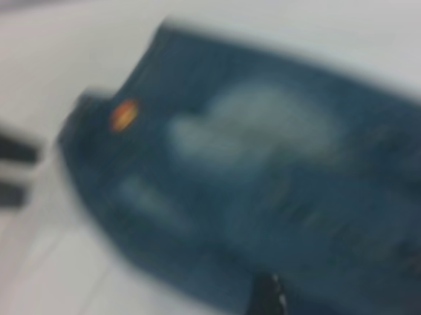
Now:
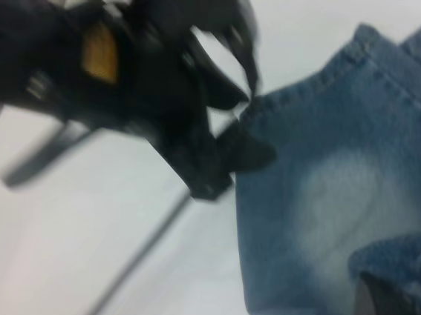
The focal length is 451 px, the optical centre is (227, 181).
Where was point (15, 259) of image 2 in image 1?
out of view
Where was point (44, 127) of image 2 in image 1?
out of view
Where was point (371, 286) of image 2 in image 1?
on the gripper
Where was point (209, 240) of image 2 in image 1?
[59, 237]
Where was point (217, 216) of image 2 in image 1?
[63, 215]
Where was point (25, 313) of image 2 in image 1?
out of view
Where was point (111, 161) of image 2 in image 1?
out of view
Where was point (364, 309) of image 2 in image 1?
on the gripper
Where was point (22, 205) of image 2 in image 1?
out of view
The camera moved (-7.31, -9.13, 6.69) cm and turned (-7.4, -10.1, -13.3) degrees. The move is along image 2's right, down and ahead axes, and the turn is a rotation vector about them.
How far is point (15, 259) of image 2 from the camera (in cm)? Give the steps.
Match in image 1: out of view, so can't triangulate
Estimated depth ~ 60.8 cm
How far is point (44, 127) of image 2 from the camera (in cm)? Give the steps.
Match in image 1: out of view, so can't triangulate
Estimated depth ~ 68.0 cm
